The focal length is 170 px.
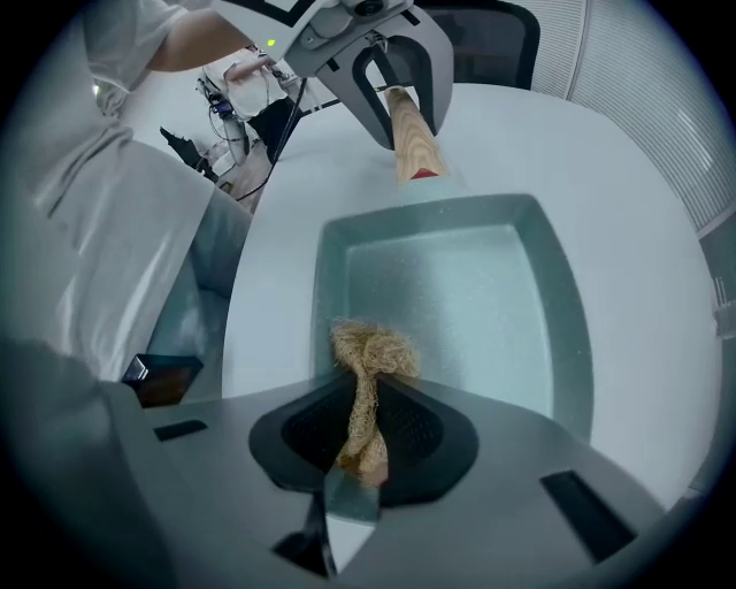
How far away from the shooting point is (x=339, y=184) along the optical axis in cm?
18.8

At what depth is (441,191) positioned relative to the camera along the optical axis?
0.493 ft

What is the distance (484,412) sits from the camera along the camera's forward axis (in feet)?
0.327

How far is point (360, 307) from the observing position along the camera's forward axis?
0.134 m

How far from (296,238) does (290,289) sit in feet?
0.197

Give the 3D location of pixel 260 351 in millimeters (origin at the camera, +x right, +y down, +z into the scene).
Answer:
(-106, 58, 148)

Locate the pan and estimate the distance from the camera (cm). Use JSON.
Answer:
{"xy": [460, 287], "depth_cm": 11.8}

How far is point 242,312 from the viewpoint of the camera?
17.0cm

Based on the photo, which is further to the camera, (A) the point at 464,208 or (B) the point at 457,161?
(B) the point at 457,161

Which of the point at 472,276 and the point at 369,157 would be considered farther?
the point at 369,157

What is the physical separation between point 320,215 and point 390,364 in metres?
0.166

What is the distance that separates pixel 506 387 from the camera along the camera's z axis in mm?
88

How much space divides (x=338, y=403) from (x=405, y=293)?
8.5 cm

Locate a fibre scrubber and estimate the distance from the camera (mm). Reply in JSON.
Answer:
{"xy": [370, 350], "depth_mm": 107}

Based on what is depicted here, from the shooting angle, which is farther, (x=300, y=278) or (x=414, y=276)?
(x=300, y=278)

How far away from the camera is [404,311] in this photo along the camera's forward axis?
12.4cm

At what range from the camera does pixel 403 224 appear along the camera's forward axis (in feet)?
0.418

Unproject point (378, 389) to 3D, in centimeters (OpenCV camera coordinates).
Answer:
(0.5, 5.8, 9.6)

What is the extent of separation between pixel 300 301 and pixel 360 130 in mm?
275
